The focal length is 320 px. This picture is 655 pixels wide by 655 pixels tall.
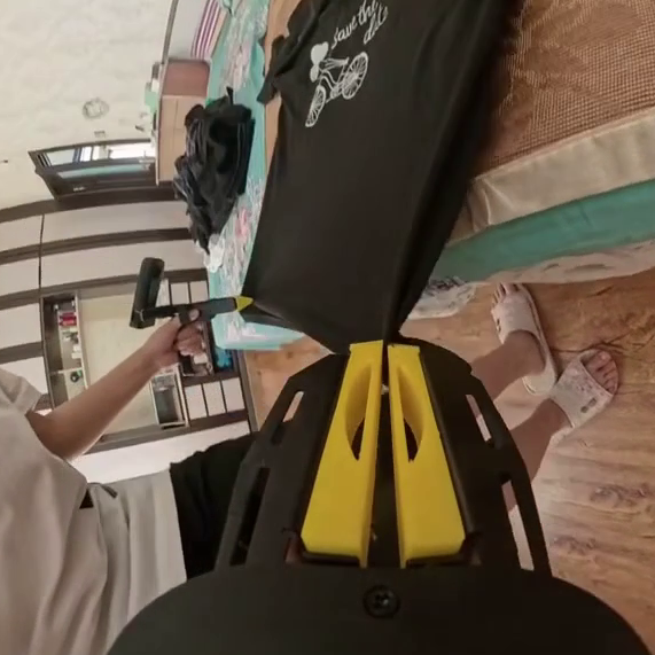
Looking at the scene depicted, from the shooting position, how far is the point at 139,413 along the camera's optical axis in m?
3.292

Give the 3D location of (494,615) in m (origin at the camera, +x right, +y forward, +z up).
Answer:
(0.026, 0.034, -0.047)

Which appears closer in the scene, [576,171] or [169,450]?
[576,171]

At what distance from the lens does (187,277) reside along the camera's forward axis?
3368mm

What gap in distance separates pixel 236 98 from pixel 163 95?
1197mm

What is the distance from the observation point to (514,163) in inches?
7.13

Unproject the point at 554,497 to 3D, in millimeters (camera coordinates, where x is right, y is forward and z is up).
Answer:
(582, 624, -442)

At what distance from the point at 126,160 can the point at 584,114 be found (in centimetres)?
358.5

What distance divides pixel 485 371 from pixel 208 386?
3308 mm

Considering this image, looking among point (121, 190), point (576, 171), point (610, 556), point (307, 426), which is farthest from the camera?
point (121, 190)

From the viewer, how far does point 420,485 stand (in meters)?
0.066

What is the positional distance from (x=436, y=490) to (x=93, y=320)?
4005 millimetres

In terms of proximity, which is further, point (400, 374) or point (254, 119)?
point (254, 119)

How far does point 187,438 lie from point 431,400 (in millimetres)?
3672

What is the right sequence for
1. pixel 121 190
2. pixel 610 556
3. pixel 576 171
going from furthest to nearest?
pixel 121 190
pixel 610 556
pixel 576 171

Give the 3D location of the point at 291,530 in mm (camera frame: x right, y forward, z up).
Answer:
(-9, 59, -42)

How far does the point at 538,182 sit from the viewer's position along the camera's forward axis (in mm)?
170

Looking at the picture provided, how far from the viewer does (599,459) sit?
52.4 cm

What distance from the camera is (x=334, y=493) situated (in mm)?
66

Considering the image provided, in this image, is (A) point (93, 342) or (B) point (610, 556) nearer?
(B) point (610, 556)

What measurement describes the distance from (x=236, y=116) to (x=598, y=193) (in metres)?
0.859

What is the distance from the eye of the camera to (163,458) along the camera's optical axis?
3081 mm

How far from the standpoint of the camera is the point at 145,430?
10.501 ft
